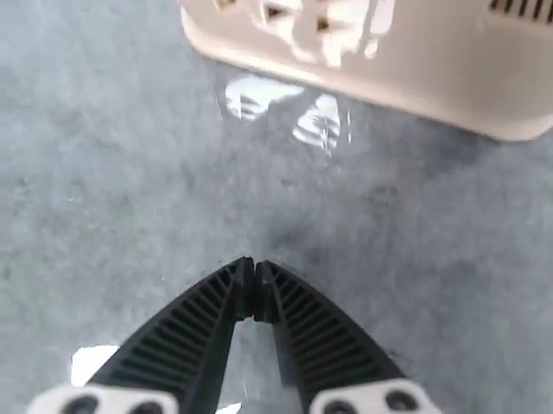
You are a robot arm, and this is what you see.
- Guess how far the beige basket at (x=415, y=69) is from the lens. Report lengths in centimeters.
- I'd say 13.8 cm.
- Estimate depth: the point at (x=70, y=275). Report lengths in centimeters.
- Its depth is about 14.2 cm.
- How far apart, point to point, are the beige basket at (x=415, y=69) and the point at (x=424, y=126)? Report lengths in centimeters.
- About 2.1 cm, straight-line.
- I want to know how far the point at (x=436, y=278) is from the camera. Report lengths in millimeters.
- Around 137 mm.
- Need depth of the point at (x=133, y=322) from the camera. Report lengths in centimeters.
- About 13.9 cm.
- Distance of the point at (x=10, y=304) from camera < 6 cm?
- No.
